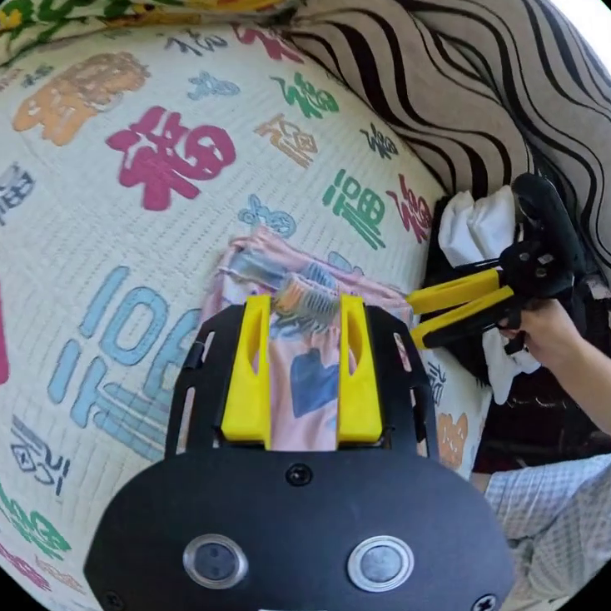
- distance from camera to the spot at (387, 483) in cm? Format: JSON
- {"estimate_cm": 4.5}
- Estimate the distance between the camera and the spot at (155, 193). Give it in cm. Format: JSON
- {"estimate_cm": 10.4}
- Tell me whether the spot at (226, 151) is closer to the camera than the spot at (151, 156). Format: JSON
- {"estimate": false}
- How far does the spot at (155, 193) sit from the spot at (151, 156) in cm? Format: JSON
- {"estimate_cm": 2.6}
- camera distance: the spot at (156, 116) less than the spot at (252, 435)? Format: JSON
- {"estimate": false}
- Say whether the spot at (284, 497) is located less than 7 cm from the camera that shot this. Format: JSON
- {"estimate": true}
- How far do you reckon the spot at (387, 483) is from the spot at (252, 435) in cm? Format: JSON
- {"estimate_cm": 4.0}
